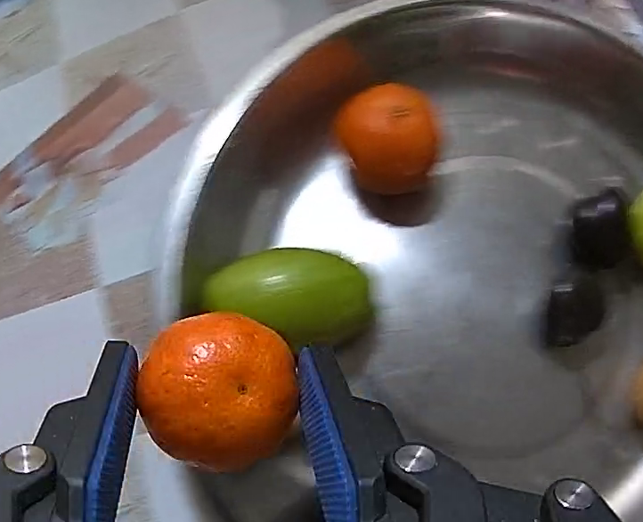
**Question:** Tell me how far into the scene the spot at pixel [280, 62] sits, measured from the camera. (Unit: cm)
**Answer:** 19.2

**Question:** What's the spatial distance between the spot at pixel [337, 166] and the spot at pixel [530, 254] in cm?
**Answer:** 8.3

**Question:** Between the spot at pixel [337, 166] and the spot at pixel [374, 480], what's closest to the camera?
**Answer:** spot at pixel [374, 480]

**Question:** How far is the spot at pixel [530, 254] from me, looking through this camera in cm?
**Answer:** 20.0

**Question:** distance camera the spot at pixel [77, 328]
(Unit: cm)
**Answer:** 20.0

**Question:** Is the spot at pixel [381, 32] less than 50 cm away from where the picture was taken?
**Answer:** yes

